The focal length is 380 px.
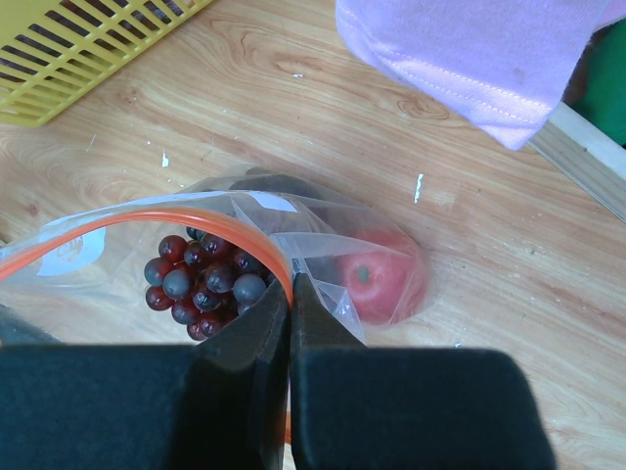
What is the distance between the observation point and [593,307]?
30.5 cm

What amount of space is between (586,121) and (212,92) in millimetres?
321

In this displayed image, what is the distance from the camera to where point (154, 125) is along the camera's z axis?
39.5 centimetres

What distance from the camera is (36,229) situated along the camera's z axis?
0.42m

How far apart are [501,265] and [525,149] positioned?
10.1cm

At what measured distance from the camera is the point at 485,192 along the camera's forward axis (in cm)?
32.5

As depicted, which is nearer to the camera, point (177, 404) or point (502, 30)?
point (177, 404)

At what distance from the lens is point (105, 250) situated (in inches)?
15.76

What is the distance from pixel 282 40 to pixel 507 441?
397mm

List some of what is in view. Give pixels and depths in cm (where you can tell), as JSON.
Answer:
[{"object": "zip-top bag", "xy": [313, 250]}, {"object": "red apple", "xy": [377, 279], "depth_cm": 30.6}, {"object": "zipper", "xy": [197, 223]}, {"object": "pink cloth", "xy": [469, 50], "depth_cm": 12.3}]

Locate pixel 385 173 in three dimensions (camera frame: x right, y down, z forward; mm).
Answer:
(68, -53, 344)

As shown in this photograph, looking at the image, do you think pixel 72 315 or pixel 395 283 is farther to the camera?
pixel 72 315

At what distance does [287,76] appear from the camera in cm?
36.6

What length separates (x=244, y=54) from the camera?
0.38 meters

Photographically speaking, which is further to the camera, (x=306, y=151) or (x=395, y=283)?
(x=306, y=151)

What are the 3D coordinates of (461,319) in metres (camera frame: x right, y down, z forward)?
(0.130, 0.075, 0.326)

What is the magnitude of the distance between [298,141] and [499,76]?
0.814 feet

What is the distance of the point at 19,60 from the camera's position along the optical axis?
0.31 metres
